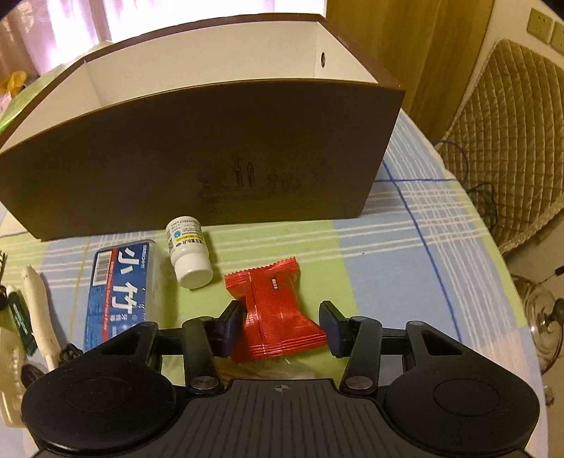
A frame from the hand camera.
Prompt: Can you tell if the surface at (469, 157) is closer to the camera than the surface at (412, 47)?
Response: No.

Prompt: What's the depth to the surface at (332, 286)?
Response: About 7.1 inches.

Prompt: So how far away from us is the surface at (378, 346) in this picture?
Response: About 2.9 inches.

